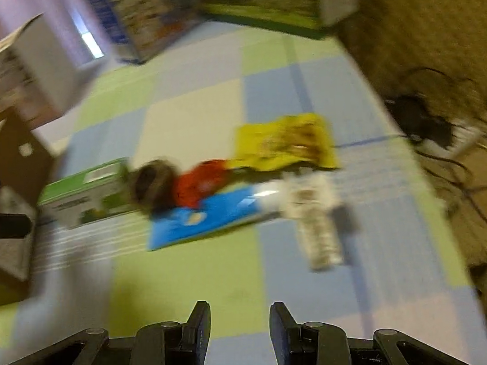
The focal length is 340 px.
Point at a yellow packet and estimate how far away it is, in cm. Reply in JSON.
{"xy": [288, 140], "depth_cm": 31.8}
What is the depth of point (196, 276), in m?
0.286
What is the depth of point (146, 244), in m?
0.322
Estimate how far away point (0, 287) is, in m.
0.298
